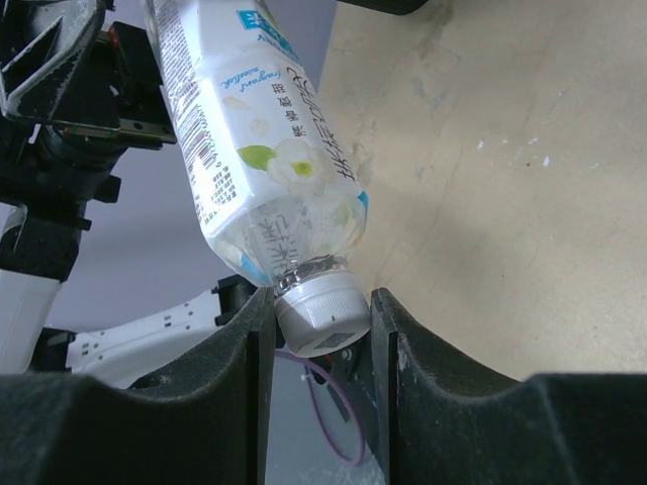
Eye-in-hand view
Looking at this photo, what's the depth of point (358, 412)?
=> about 507 millimetres
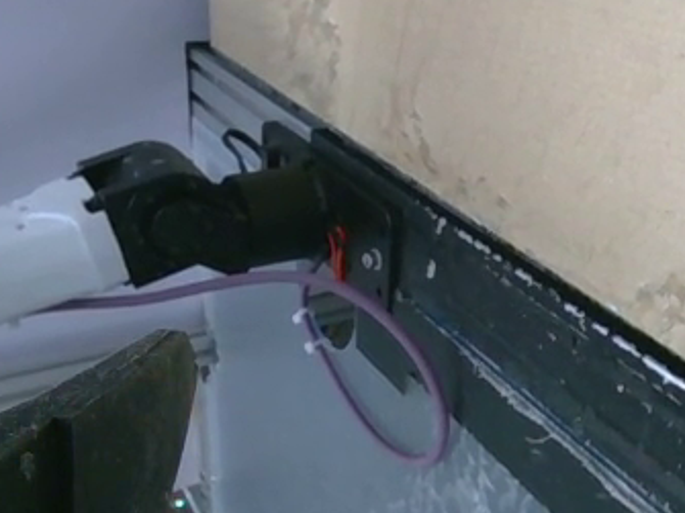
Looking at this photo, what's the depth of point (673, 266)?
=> about 332 millimetres
